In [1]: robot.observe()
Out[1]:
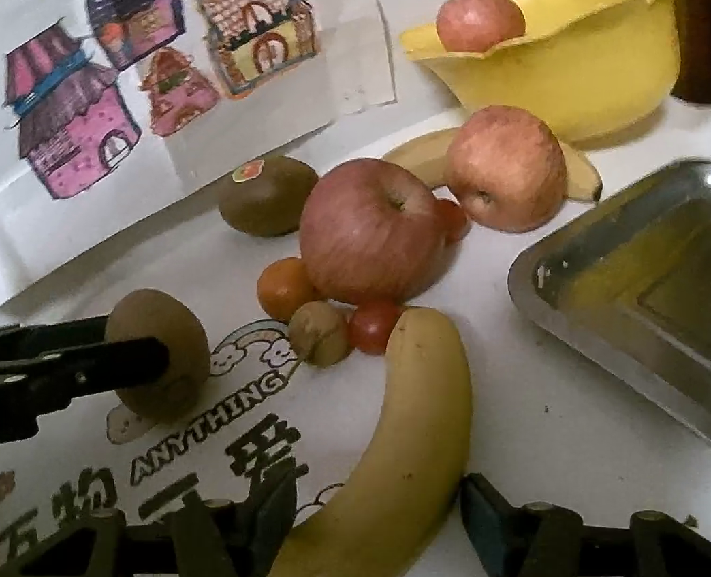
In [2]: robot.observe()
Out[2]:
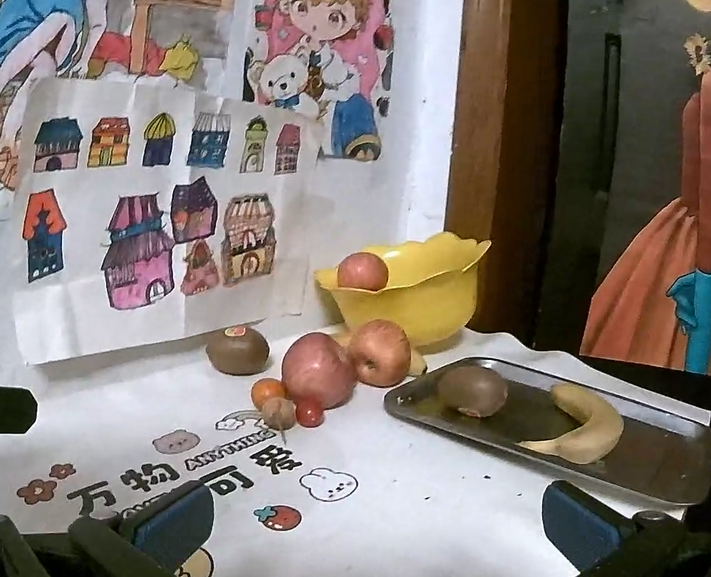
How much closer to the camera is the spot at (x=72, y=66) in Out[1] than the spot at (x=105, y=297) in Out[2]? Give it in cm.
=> 19.0 centimeters.
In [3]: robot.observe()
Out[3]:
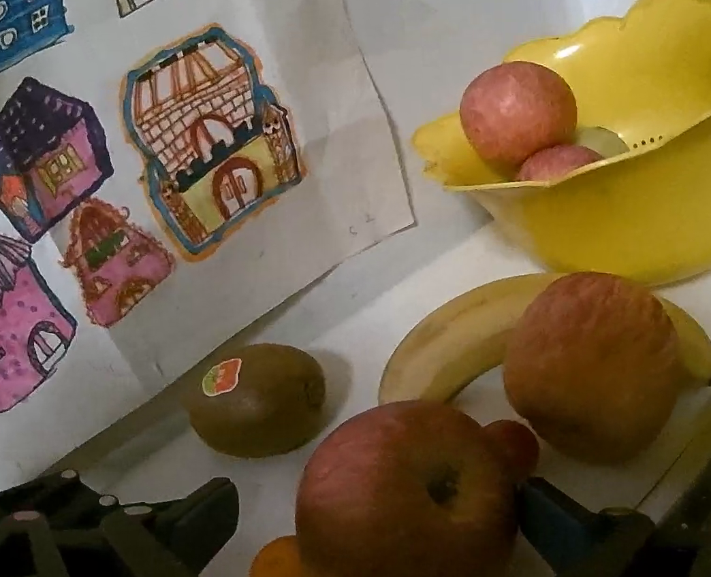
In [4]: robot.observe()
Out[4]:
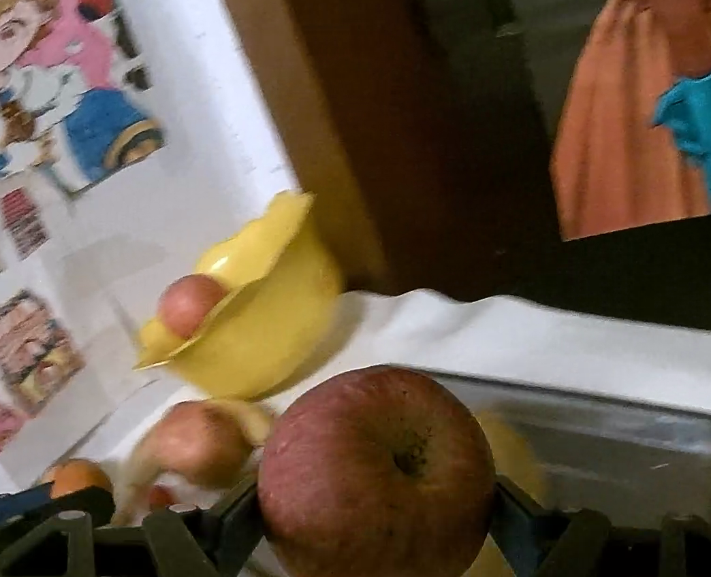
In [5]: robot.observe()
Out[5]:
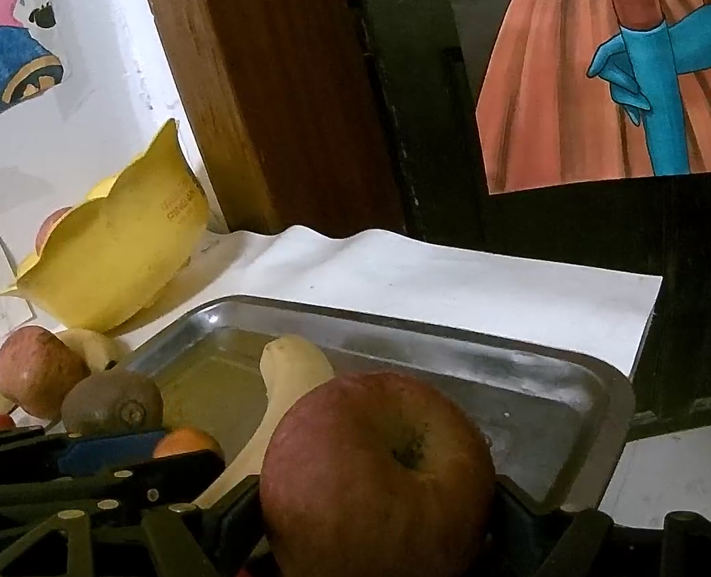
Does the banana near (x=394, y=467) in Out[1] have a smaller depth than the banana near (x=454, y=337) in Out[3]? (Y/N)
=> Y.
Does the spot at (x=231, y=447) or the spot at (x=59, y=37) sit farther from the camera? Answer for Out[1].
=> The spot at (x=59, y=37).
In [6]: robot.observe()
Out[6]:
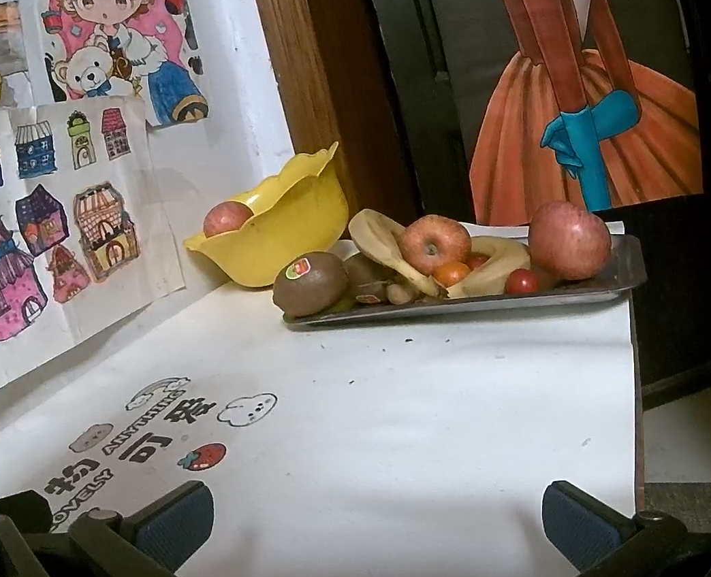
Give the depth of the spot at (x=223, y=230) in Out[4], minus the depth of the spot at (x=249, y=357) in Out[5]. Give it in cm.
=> 26.6 centimeters.
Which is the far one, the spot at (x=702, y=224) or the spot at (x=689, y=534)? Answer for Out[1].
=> The spot at (x=702, y=224).
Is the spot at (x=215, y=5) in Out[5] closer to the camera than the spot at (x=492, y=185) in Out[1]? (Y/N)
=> N.
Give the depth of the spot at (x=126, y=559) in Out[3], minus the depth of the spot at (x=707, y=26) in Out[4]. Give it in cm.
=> -44.6 centimeters.
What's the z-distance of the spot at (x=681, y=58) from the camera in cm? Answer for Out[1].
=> Approximately 36.4 centimeters.
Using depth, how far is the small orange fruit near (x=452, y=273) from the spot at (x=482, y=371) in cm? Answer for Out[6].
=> Approximately 13.7 centimeters.
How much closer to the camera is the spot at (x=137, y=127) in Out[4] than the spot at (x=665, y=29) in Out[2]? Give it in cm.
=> 28.0 centimeters.
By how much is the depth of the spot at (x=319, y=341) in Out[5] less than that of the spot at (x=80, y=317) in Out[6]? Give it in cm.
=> 18.1 centimeters.
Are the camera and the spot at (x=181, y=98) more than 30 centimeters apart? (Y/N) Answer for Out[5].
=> Y.
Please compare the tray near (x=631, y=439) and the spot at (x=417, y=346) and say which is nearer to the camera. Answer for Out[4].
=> The tray near (x=631, y=439).
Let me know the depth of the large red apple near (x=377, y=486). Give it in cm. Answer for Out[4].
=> Approximately 10.1 centimeters.
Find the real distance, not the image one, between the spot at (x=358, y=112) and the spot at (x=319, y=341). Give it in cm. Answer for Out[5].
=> Approximately 40.1 centimeters.
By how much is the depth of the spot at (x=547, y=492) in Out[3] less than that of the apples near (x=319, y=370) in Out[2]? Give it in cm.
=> 33.2 centimeters.
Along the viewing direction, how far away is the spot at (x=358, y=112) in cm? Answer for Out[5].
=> Approximately 60.5 centimeters.
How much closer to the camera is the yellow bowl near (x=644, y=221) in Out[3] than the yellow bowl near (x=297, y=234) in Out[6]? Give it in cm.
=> 38.1 centimeters.
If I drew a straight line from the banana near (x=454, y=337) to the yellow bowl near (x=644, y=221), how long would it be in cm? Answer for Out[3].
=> Approximately 9.4 centimeters.
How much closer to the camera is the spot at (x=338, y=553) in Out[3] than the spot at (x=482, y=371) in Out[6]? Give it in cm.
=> 19.3 centimeters.
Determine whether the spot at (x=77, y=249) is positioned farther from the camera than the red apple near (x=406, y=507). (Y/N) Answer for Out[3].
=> Y.
